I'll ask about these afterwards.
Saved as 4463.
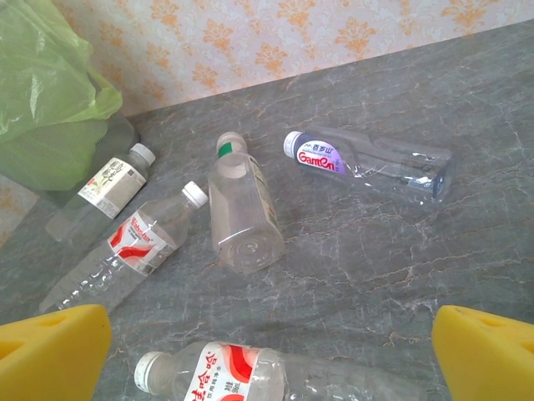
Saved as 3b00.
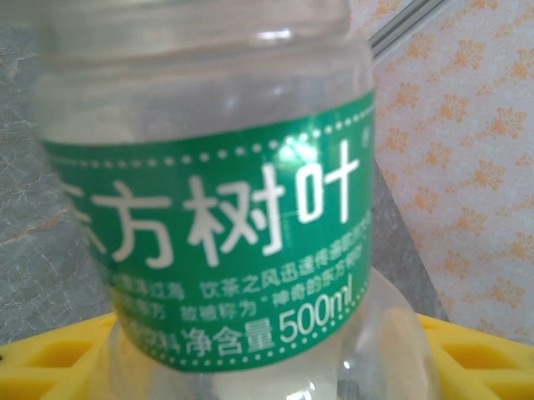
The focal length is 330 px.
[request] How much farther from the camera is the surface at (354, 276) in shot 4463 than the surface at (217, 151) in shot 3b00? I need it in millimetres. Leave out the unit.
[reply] 238
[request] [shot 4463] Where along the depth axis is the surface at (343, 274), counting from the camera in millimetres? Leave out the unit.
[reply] 299
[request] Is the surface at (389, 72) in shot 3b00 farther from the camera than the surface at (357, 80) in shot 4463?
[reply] Yes
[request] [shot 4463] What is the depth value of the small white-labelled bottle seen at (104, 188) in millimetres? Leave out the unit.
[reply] 491
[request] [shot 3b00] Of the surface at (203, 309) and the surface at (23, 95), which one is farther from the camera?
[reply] surface at (23, 95)
